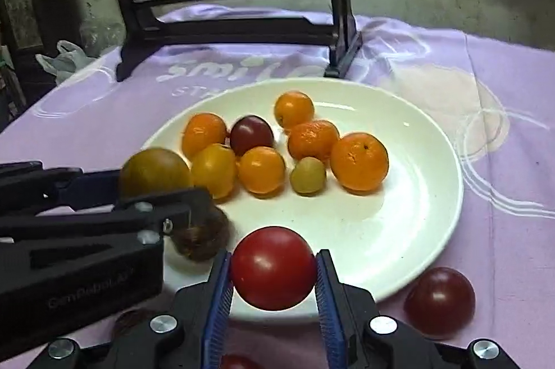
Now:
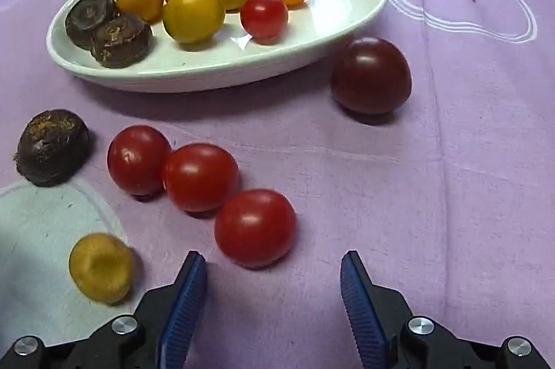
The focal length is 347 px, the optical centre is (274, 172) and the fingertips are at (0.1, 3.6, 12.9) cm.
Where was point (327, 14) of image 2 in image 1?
[401, 202]
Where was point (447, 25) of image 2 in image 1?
[512, 206]
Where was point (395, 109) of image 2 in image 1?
[459, 330]
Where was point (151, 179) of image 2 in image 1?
out of view
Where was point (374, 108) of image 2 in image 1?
[441, 335]
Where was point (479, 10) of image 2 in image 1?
[542, 175]
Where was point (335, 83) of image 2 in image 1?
[409, 311]
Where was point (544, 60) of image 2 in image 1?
out of view
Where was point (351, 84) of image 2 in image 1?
[424, 317]
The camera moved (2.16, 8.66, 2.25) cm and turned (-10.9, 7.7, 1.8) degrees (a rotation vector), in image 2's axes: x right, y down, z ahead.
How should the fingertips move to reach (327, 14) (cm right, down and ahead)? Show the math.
Match in image 1: (401, 202)
Lens distortion: too large to triangulate
Depth ~ 22.8 cm
Right of the camera ~ 3.8 cm
Down from the camera ~ -11.3 cm
Offset = (right, down, depth) - fingertips = (3.8, -11.3, 22.8) - (0.1, 3.6, 12.9) = (3.7, -14.9, 9.9) cm
If I closed now, would that point be between the fingertips? no
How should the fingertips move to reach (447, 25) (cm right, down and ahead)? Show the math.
Match in image 1: (512, 206)
Lens distortion: too large to triangulate
Depth ~ 22.0 cm
Right of the camera ~ 13.0 cm
Down from the camera ~ -11.0 cm
Offset = (right, down, depth) - fingertips = (13.0, -11.0, 22.0) - (0.1, 3.6, 12.9) = (12.9, -14.6, 9.1) cm
If I closed now, would that point be between the fingertips? no
